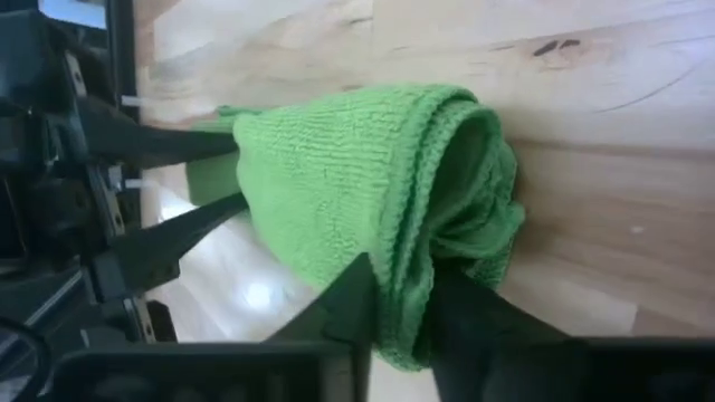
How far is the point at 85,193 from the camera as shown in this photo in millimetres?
181

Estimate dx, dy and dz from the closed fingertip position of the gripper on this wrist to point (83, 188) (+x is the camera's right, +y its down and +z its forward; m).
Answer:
(-0.148, -0.026, 0.071)

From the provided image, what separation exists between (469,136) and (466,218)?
0.021 m

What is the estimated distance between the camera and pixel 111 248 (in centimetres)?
17.7

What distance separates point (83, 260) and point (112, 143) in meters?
0.059

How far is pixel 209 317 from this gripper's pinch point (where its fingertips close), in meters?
0.260

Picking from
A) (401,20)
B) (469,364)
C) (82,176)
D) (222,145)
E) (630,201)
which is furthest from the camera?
(222,145)

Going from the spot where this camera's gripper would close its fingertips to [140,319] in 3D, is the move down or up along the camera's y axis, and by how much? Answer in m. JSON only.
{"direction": "down", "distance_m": 0.044}

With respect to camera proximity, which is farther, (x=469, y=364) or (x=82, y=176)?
(x=82, y=176)

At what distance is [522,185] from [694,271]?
0.042 metres

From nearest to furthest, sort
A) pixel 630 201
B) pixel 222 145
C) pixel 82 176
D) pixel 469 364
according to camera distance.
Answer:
pixel 469 364 < pixel 630 201 < pixel 82 176 < pixel 222 145

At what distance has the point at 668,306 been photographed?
82 mm

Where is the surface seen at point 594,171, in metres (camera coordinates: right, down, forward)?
(0.060, -0.008, 0.092)

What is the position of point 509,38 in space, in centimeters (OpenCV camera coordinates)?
(4.5, -4.8, 10.7)

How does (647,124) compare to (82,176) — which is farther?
(82,176)

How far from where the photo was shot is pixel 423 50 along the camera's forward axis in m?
0.128

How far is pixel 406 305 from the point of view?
83mm

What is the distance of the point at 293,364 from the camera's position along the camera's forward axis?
0.117ft

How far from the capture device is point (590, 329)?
9.3cm

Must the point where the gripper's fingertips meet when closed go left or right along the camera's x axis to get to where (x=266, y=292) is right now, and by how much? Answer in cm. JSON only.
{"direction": "left", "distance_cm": 7.1}

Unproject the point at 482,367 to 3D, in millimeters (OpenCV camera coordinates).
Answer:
(20, 27, 59)

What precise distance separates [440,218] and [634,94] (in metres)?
0.054

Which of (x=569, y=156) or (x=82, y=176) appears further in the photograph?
(x=82, y=176)

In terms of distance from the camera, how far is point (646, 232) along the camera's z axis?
8.5cm

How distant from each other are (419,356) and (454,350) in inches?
0.76

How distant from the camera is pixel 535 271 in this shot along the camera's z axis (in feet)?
0.339

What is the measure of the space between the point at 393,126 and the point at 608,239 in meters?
0.061
